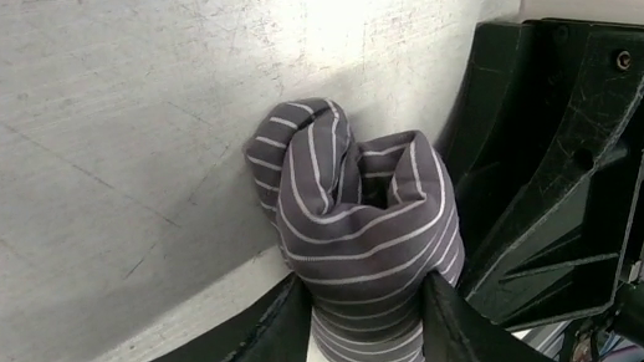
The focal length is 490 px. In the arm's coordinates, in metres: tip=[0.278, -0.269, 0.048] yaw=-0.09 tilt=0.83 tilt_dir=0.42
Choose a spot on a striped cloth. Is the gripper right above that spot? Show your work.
Striped cloth: at (363, 215)
Where the gripper would land: (367, 278)
Offset right in the picture ~ -0.002 m
Offset up in the picture ~ 0.024 m
Picture right, in the arm's axes = (cos(yaw), sin(yaw)) = (cos(-0.09), sin(-0.09)) = (0.996, -0.090)
Picture up, in the arm's axes = (-sin(yaw), cos(yaw)) = (0.090, 0.996)
Move = offset right * picture right + offset up * picture up = -0.002 * (0.996, -0.090) + 0.024 * (0.090, 0.996) = (0.000, 0.024) m
New position = tip + move = (0.278, -0.269) + (0.000, 0.024) = (0.278, -0.245) m
Distance to move = sqrt(0.000**2 + 0.024**2) = 0.024 m
Lined up (within 0.02 m)? 0.024 >= 0.02, so no
